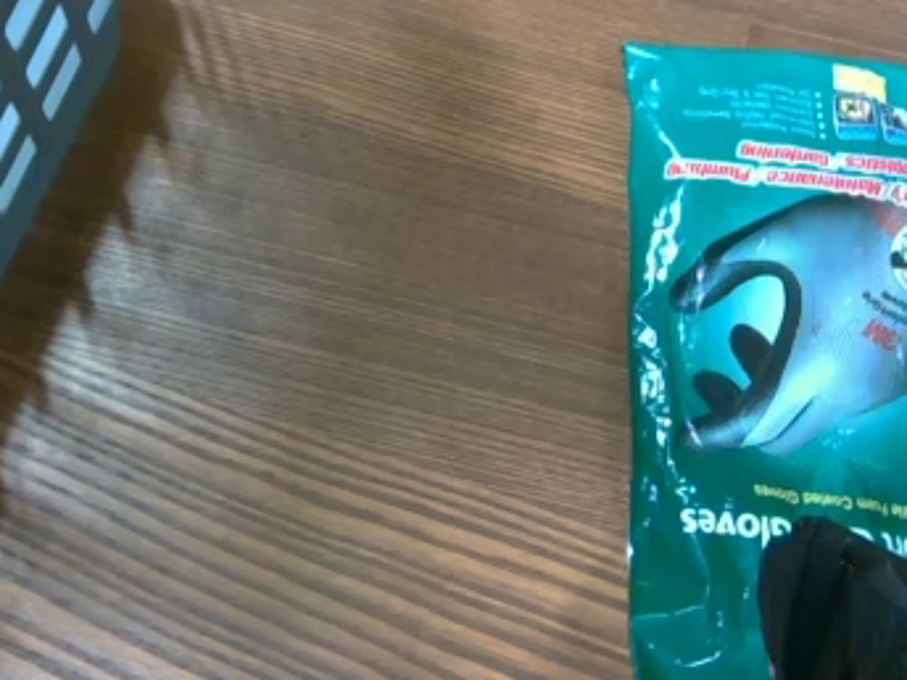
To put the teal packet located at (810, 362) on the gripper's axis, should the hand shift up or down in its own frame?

Down

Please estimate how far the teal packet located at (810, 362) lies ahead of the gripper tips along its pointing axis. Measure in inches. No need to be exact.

About 7 in

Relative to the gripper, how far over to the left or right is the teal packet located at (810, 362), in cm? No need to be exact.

Right by 15 cm

